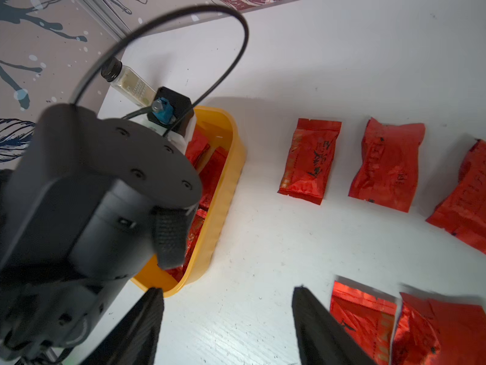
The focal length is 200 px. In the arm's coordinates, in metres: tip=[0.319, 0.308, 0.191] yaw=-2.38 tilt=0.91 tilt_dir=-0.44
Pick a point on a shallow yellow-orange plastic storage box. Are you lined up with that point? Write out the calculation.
Shallow yellow-orange plastic storage box: pixel (155, 275)
Spot straight below the gripper: (289, 278)
Gap right in the image ≈ -0.175 m
Gap up in the image ≈ 0.000 m
Image right, in the arm's axes = (cos(yaw), sin(yaw)) = (cos(-2.38), sin(-2.38)) = (-0.724, -0.690)
Image up, in the arm's axes = (-sin(yaw), cos(yaw)) = (0.690, -0.724)
Move = gap right × image right + gap up × image up = -0.175 × (-0.724, -0.690) + 0.000 × (0.690, -0.724) = (0.127, 0.121) m
Target = tip + move = (0.319, 0.308) + (0.127, 0.121) = (0.446, 0.429) m
Distance to move = √(0.127² + 0.121²) = 0.175 m
Lined up (within 0.02 m)? 0.175 ≥ 0.02, so no
